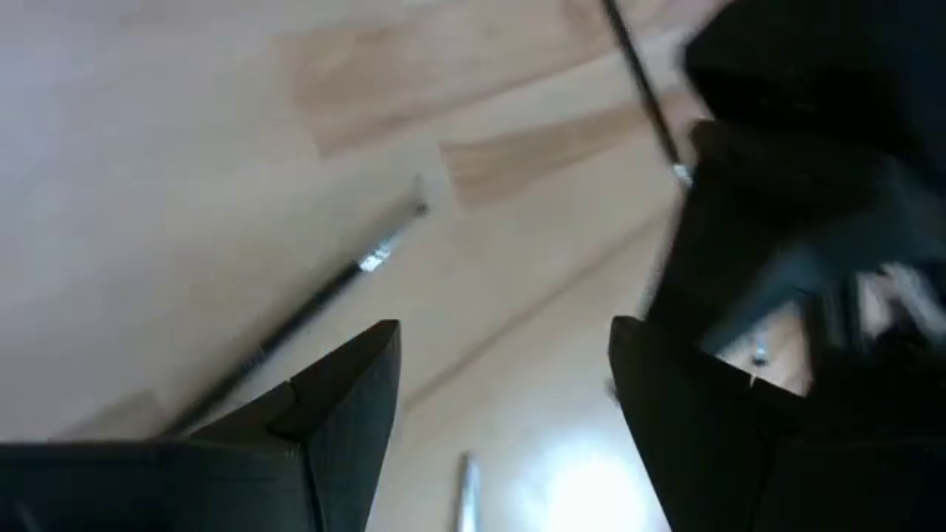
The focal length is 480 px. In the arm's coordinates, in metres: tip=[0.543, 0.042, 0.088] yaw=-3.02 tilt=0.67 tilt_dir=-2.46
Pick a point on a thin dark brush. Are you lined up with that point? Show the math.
Thin dark brush: at (288, 331)
Going straight down, the gripper lands at: (366, 307)
Gap right in the image ≈ -0.029 m
Gap up in the image ≈ -0.007 m
Image right, in the arm's axes = (cos(yaw), sin(yaw)) = (cos(-3.02), sin(-3.02)) = (-0.993, -0.121)
Image up, in the arm's axes = (-sin(yaw), cos(yaw)) = (0.121, -0.993)
Move = gap right × image right + gap up × image up = -0.029 × (-0.993, -0.121) + (-0.007) × (0.121, -0.993) = (0.028, 0.010) m
New position = tip + move = (0.543, 0.042) + (0.028, 0.010) = (0.571, 0.052) m
Length of the move = √(0.028² + 0.010²) = 0.030 m
Lined up (within 0.02 m)? 0.030 ≥ 0.02, so no
